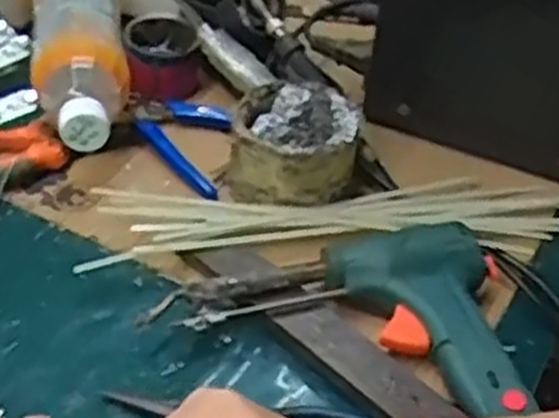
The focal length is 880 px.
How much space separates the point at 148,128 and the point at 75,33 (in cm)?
7.9

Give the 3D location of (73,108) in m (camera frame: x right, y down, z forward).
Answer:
(-0.129, -0.063, 0.559)

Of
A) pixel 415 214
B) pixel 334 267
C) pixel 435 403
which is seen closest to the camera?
pixel 435 403

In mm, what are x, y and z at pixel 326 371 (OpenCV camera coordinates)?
(26, 89, 481)

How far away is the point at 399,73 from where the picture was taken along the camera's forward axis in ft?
2.074

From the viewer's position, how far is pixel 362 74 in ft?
2.157

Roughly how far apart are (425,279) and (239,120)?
6.27 inches

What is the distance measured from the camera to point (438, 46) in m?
0.605

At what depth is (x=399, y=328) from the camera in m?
0.493

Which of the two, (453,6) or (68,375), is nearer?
(68,375)

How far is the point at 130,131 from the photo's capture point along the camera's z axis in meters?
0.625

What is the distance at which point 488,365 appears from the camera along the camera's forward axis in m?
0.465

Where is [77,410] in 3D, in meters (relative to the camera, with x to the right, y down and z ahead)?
(-0.107, 0.107, 0.464)

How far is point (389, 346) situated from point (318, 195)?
0.119m

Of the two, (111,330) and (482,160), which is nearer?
(111,330)

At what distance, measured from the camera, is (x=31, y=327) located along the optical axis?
19.88 inches

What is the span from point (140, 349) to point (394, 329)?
0.478 ft

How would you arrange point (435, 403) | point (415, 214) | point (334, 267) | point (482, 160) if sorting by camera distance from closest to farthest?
1. point (435, 403)
2. point (334, 267)
3. point (415, 214)
4. point (482, 160)

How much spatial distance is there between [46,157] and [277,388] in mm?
232

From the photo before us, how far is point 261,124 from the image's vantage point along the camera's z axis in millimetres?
584

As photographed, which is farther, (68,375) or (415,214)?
(415,214)

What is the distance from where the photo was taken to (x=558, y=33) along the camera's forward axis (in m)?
0.557

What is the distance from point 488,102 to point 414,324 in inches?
7.79
